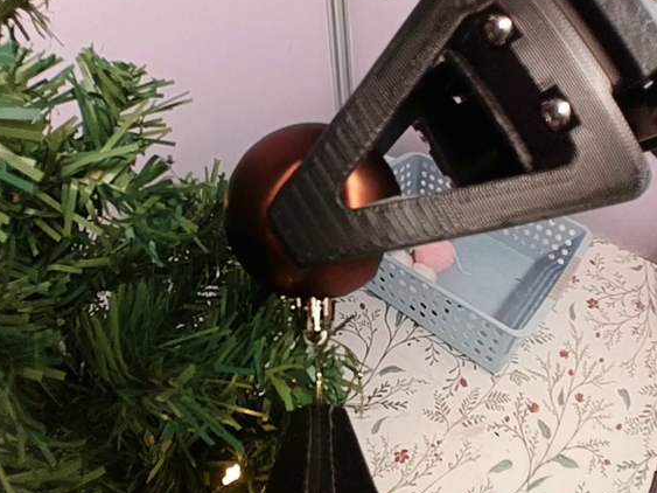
The lateral offset of the dark red bauble from the gripper fingertips is 12 mm left.
For alignment with the pink pompom, the direction of travel is right.
For the jaws to point directly at the dark red bauble, the camera frame direction is up.
The pink pompom lies ahead of the gripper tips, along the gripper axis, by 345 mm.
